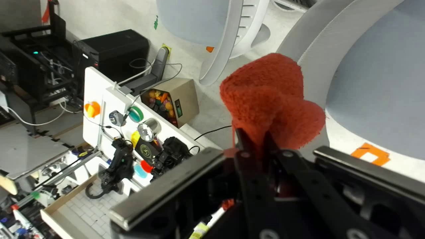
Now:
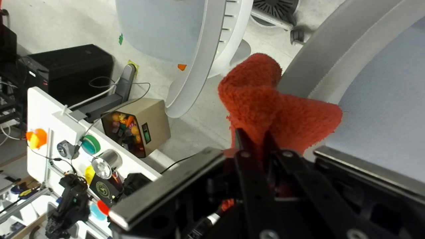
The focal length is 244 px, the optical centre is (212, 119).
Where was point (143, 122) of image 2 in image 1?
[175, 98]
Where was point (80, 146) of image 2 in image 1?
[128, 115]
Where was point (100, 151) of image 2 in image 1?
[143, 119]
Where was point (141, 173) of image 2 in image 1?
[177, 137]
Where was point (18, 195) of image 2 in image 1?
[77, 156]
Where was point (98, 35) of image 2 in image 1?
[136, 21]
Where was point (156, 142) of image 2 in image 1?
[187, 116]
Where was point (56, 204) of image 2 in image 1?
[106, 165]
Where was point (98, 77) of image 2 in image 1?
[136, 59]
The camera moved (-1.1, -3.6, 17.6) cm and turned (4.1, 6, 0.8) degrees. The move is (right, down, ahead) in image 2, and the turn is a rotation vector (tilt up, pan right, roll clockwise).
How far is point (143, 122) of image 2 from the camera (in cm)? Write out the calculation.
Same point in image 1: (175, 98)
Lens distortion: small
Without the rotation = (175, 98) rotated by (-4.1, -6, -0.8) degrees = (148, 116)
Shift in y = 116 - 122 = -6 px, too small to triangulate
Estimated depth ~ 140.0 cm
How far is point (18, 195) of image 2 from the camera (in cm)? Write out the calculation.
Same point in image 1: (77, 156)
Lens distortion: small
Without the rotation = (77, 156) rotated by (-4.1, -6, -0.8) degrees = (40, 180)
Shift in x = 40 - 18 = 22 px
Pixels from centre = 40 - 212 = -172 px
Depth = (focal length * move right - pixels from centre * move ahead) / shift = (244 * (-1.1) - (-172) * 17.6) / 22 = (-268.4 - (-3027.2)) / 22 = 2758.8 / 22 = 125.4 cm
